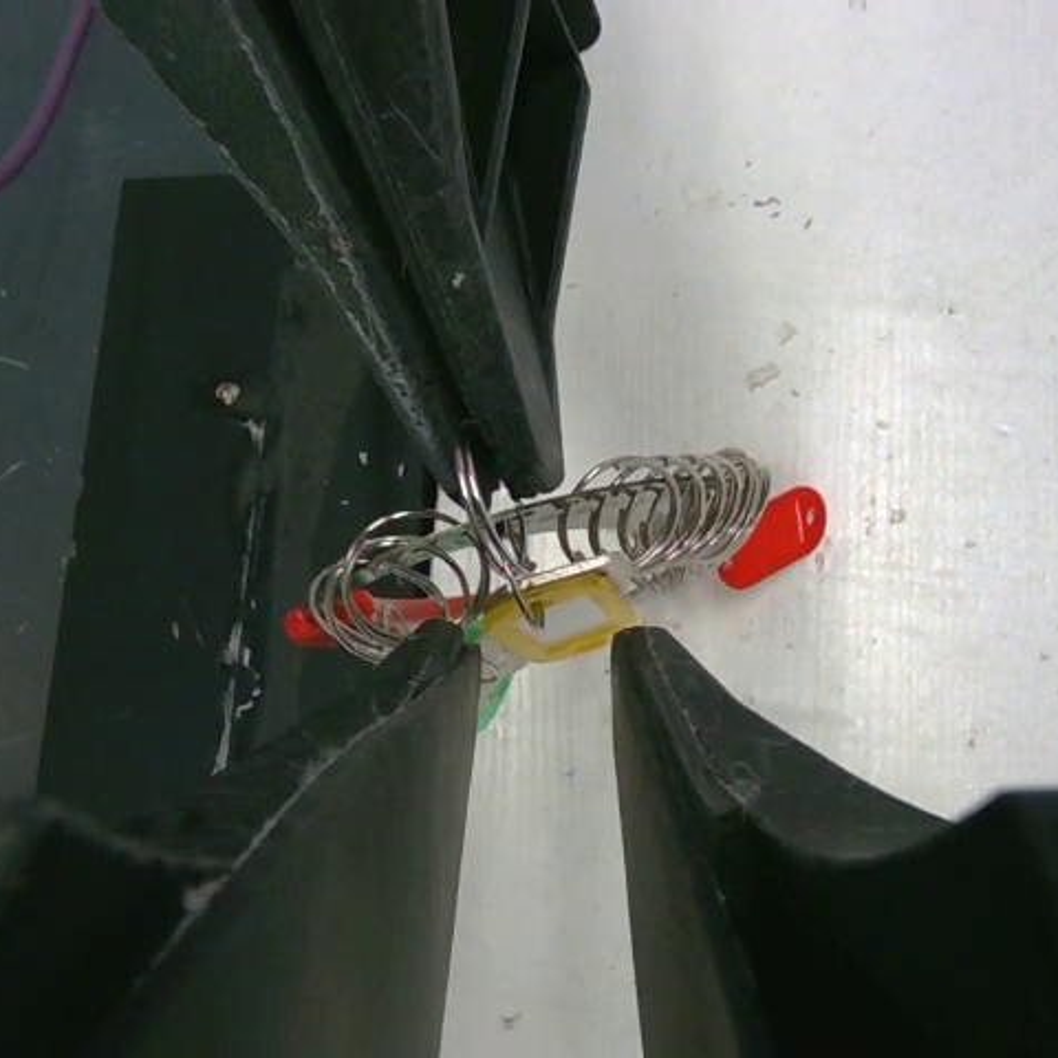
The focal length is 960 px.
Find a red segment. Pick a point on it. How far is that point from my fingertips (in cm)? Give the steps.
Where the fingertips would meet: pixel (540, 645), depth ~ 14.9 cm
Red segment: pixel (790, 530), depth ~ 30.4 cm
Forward = object depth - fingertip depth = 30.4 - 14.9 = 15.5 cm
Right of the fingertips ~ 7.6 cm
Down from the fingertips ~ -1.7 cm
Straight-line distance = sqrt(forward**2 + right**2 + down**2) = sqrt(15.5**2 + 7.6**2 + (-1.7)**2) = 17.3 cm
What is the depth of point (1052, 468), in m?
0.298
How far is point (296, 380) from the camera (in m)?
0.346
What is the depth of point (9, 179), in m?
0.357
